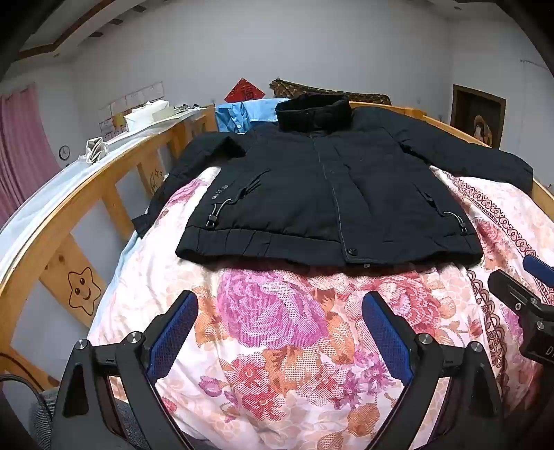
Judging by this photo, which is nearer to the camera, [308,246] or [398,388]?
[398,388]

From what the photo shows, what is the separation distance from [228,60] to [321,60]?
39.09 inches

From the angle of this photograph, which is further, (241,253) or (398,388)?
(241,253)

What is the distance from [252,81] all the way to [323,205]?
2225mm

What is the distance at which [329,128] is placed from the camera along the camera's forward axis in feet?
2.080

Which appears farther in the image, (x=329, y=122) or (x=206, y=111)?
(x=206, y=111)

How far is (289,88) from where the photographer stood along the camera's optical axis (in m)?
1.864

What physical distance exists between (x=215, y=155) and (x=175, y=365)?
48.0cm

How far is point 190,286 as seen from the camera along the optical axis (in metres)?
0.225

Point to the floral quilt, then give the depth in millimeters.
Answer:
[277, 346], 181 millimeters

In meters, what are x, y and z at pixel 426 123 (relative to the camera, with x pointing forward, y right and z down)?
(0.504, 0.485, -0.369)

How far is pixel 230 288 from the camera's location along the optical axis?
0.231m

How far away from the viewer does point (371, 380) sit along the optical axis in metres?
0.150

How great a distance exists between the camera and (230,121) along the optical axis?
1.065 m

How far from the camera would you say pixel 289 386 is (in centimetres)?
15.3

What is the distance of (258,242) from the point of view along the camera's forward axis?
0.258m

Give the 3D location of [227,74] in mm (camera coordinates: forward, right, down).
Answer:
(1735, -561, -1721)

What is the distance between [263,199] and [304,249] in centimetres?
9.1
